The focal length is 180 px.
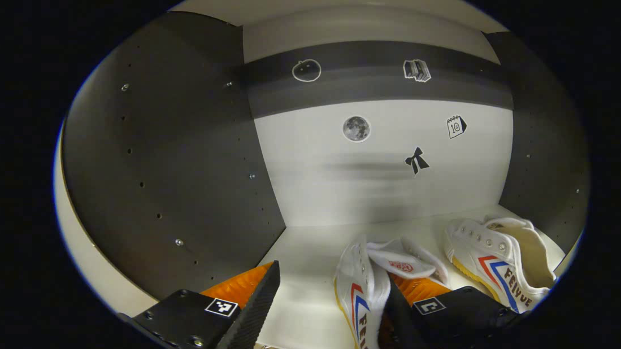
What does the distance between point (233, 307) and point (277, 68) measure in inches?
12.39

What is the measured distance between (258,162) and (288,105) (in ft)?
0.360

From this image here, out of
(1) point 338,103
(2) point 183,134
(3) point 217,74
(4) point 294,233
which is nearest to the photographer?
(2) point 183,134

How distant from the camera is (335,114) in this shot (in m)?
0.251

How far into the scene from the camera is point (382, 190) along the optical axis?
0.285m

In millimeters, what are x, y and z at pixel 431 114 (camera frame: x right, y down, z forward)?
(186, -113, 222)

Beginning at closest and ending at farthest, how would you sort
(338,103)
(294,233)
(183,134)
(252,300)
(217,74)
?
(252,300) → (183,134) → (217,74) → (338,103) → (294,233)

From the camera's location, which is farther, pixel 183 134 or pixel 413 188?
pixel 413 188

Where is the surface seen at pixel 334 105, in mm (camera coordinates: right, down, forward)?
(32, -116, 246)

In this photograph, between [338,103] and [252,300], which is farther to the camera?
[338,103]

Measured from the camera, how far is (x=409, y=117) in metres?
0.232

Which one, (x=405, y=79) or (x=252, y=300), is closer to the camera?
(x=252, y=300)

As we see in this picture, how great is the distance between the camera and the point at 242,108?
24.1 centimetres

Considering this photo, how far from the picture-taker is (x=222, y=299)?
7.3cm

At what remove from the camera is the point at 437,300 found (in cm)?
5.0

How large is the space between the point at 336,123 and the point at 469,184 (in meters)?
0.288

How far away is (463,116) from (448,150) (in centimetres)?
7.9

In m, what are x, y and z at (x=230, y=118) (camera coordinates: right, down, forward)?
(-0.107, -0.085, 0.215)

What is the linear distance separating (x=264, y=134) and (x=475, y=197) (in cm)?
43.1

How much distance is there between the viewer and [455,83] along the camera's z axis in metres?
0.190

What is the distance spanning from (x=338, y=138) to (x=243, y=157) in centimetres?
14.0

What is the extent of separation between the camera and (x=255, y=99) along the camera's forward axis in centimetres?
25.7

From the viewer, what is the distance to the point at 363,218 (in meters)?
0.308
